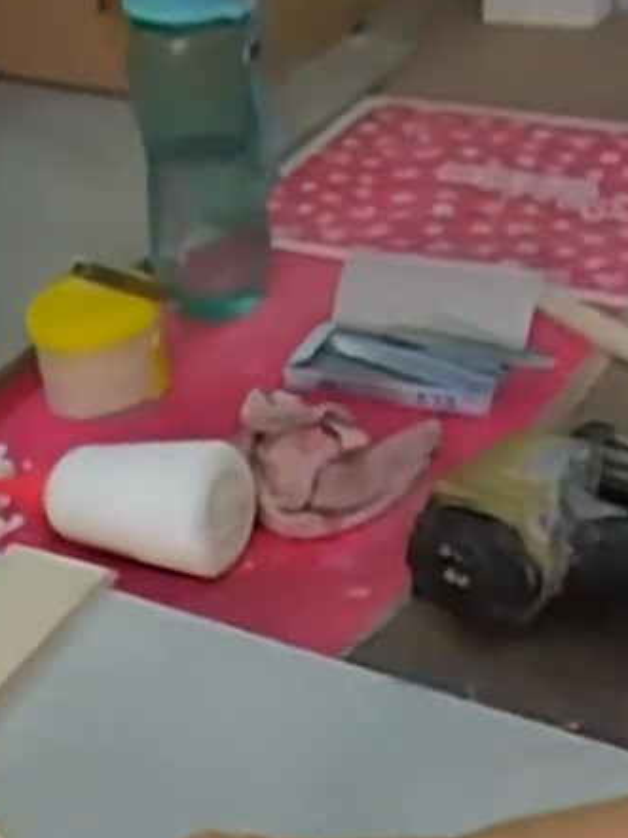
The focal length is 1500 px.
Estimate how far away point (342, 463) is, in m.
0.748
